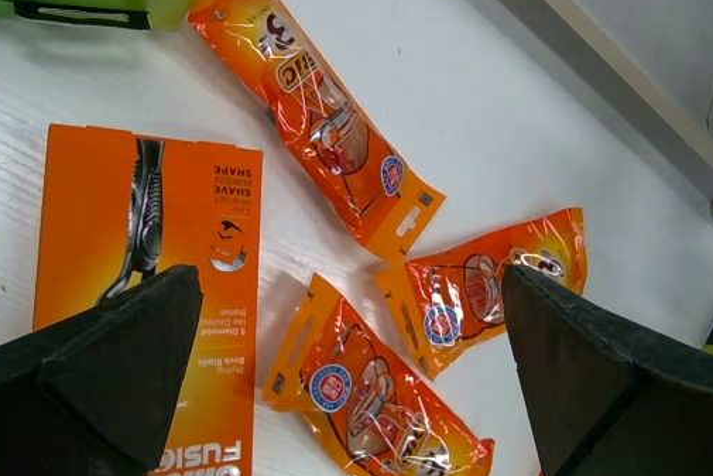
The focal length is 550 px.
Panning which way, right or left, would carry the orange box near 191,195 out of view before it ever reaches the centre?
A) left
B) right
Answer: B) right
As the camera sees it, are both 'the gripper isn't right of the orange foil packet near 445,300' and 'the orange foil packet near 445,300 isn't left of the gripper' true?
A) no
B) yes
Answer: B) yes
Judging by the camera image, is 'the gripper is not to the right of the orange foil packet near 445,300' false or true?
A) true
B) false
Answer: A) true
